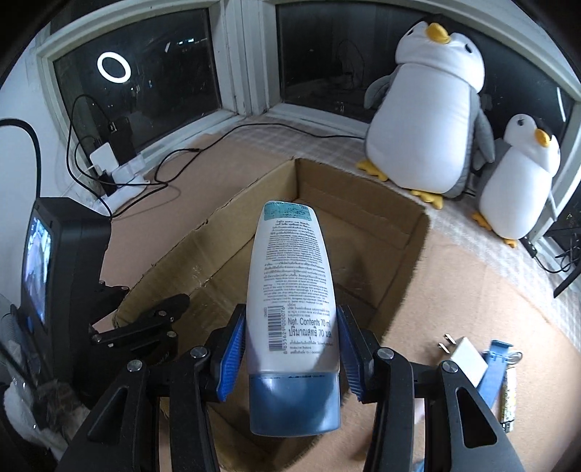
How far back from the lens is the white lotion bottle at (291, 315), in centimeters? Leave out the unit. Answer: 9.7
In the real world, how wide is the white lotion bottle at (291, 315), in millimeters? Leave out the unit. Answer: 43
